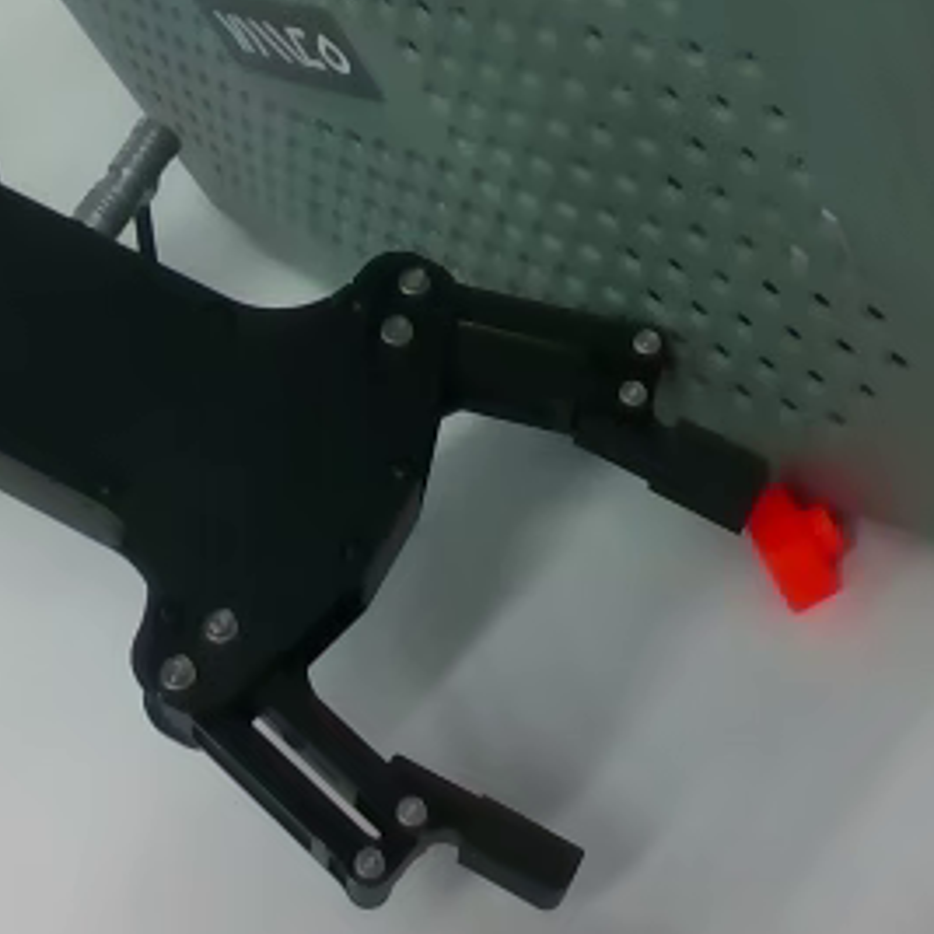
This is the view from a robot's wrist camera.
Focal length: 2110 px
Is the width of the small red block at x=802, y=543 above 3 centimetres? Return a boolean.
False
